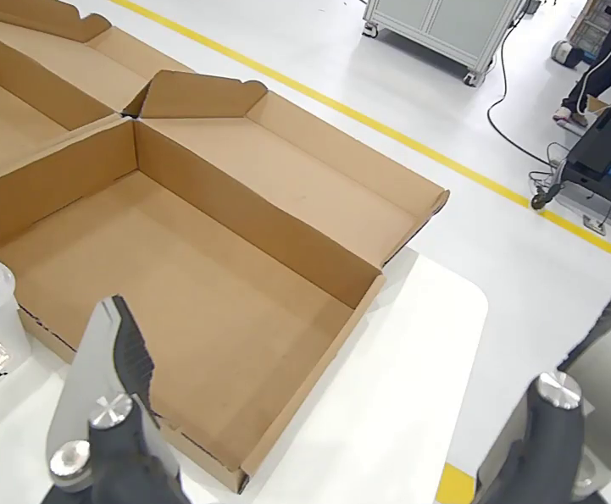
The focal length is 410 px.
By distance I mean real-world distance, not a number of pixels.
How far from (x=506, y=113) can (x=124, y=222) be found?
8.482 feet

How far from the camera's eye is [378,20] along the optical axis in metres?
2.564

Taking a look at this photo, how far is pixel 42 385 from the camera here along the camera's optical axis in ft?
1.093

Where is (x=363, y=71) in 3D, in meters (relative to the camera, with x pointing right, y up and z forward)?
(0.319, 1.044, 2.346)

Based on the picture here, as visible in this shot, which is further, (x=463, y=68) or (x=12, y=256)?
(x=463, y=68)

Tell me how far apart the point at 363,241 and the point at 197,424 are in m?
0.229

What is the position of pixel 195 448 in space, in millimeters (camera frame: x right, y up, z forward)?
(-74, -130, 269)

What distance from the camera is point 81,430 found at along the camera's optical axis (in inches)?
3.44

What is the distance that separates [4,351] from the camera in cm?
31.0

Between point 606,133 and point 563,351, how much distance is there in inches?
40.41

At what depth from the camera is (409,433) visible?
1.151ft

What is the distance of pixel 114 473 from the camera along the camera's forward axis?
0.073 metres

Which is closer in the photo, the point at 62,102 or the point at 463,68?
the point at 62,102

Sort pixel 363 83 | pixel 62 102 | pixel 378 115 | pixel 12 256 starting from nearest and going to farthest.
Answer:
pixel 12 256
pixel 62 102
pixel 378 115
pixel 363 83

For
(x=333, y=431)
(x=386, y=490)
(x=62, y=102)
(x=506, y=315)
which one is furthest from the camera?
(x=506, y=315)

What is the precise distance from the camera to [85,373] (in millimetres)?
97

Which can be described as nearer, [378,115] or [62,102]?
[62,102]

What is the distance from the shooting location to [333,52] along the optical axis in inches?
95.94

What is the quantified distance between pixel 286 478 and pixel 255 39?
2435 mm

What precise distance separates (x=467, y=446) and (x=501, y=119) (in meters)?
2.045

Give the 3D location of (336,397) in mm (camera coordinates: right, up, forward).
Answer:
(25, -133, 364)

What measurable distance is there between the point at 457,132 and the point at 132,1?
1878 mm

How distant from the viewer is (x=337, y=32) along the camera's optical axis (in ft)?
8.763
